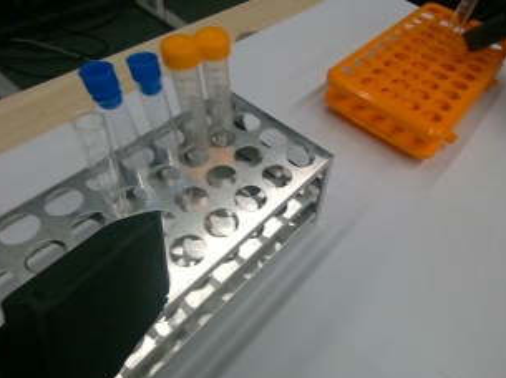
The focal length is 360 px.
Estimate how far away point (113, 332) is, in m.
0.067
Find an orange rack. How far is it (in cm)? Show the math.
Position in the image: (410, 82)
Opposite edges: (372, 40), (470, 106)
Size in pixels = √((470 − 372)² + (106 − 40)²) = 118 px
True size ≈ 12.5 cm
Distance from the camera = focal length × true size ÷ size in pixels = 360 × 12.5 ÷ 118 = 38.1 cm
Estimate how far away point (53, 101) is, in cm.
36.8
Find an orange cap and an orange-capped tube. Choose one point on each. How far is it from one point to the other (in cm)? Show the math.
Orange cap: at (180, 45), depth ≈ 19.7 cm
Orange-capped tube: at (211, 37), depth ≈ 20.8 cm
Gap across the image ≈ 1.7 cm
Depth gap = 20.8 − 19.7 = 1.1 cm
Total distance = √(gap across the image² + depth gap²) = √(1.7² + 1.1²) = 2.0 cm
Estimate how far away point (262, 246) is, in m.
0.229
